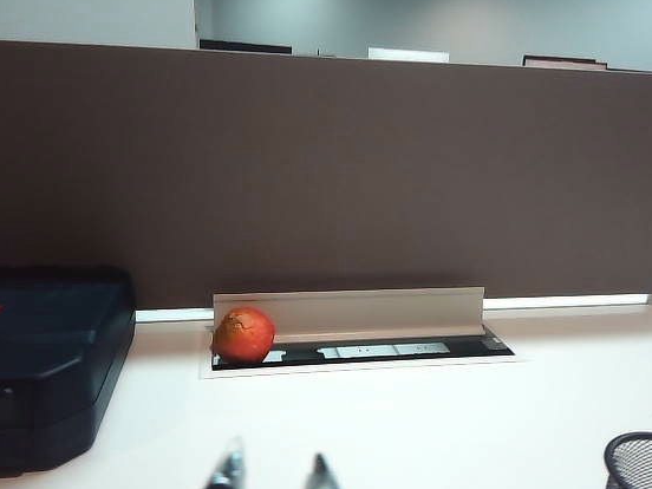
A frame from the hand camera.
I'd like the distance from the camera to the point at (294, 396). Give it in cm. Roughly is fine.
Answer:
56 centimeters
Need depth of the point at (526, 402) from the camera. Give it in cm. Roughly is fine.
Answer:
57 centimeters
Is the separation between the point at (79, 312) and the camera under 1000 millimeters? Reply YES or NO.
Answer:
YES
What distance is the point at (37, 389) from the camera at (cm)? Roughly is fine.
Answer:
42 centimeters
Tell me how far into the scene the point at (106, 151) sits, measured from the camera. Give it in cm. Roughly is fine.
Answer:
63 centimeters
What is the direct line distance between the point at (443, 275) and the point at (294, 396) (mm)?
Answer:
303 millimeters
